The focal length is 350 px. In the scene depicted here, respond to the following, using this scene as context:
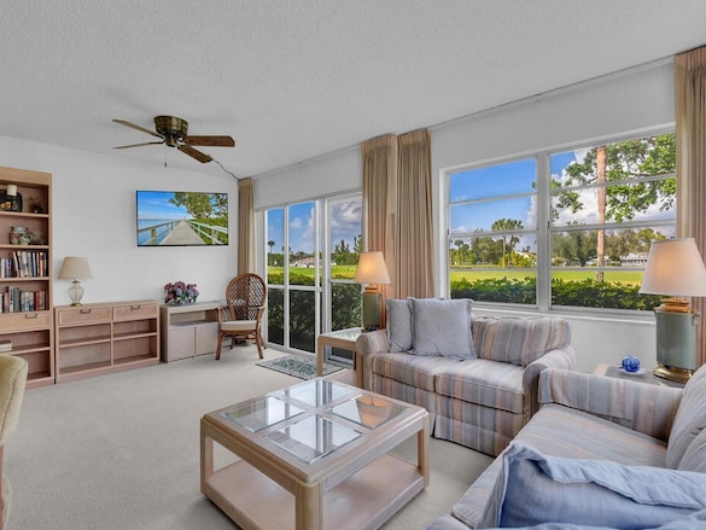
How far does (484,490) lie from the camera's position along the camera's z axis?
3.99 feet

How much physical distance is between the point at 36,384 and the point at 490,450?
4355mm

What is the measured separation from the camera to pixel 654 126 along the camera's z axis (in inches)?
100

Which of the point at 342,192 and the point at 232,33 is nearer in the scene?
the point at 232,33

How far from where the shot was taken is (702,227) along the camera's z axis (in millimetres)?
2325

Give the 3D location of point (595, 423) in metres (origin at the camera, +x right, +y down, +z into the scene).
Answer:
(1.18, 0.77, 1.74)

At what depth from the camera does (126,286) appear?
454 cm

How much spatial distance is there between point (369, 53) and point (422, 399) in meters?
2.42

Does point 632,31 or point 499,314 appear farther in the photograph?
point 499,314

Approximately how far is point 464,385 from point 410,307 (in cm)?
90

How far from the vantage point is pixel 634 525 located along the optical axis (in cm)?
65

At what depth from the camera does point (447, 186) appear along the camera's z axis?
3633mm

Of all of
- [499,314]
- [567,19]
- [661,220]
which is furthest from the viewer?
[499,314]

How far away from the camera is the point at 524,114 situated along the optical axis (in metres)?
3.09

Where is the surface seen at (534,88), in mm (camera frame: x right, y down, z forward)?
(1439, -1402, 2836)

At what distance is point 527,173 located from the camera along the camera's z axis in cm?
319

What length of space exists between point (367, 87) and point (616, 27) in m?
1.58

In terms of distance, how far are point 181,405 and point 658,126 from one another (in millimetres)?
4367

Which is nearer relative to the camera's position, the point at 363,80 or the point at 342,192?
the point at 363,80

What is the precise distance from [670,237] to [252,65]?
323cm

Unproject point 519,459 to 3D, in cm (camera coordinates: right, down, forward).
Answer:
(33, 39, 71)

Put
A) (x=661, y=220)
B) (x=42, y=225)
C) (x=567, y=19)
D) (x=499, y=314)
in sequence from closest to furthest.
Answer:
(x=567, y=19) < (x=661, y=220) < (x=499, y=314) < (x=42, y=225)

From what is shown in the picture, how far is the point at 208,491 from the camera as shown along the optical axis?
5.93 ft
